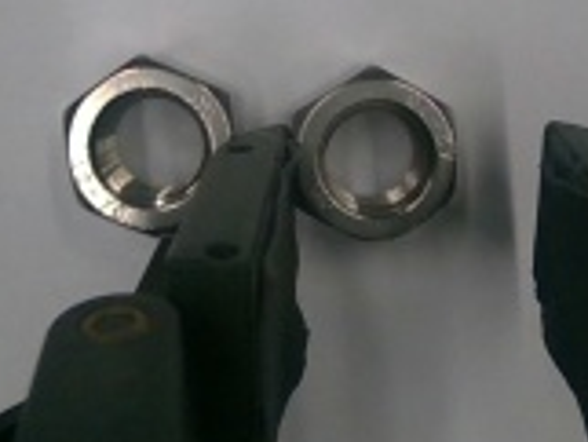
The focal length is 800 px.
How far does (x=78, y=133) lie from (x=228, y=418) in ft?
0.159

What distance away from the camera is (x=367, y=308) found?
117 millimetres

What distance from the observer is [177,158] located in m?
0.112

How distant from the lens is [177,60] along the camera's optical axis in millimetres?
109

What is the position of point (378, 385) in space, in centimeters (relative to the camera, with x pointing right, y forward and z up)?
(1.3, 12.0, -2.4)

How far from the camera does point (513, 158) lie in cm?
11.3

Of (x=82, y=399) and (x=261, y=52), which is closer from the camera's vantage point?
(x=82, y=399)

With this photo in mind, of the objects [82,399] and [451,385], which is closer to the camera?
[82,399]

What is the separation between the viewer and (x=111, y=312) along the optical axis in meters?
0.072

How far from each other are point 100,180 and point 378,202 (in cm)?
3.7

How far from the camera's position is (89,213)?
0.114 meters

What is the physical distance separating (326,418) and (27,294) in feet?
0.153

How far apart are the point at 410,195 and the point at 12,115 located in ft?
0.182

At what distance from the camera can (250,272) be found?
0.070m

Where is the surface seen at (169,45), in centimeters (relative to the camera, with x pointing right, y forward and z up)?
(-1.7, 10.9, 2.4)

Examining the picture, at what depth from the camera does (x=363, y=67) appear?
4.31 inches

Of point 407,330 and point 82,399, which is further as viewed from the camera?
point 407,330

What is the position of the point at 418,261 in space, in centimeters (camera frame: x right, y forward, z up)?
(1.8, 11.6, -0.6)

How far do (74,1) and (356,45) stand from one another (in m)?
0.039

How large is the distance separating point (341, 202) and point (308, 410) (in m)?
0.034

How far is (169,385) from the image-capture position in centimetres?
6.3
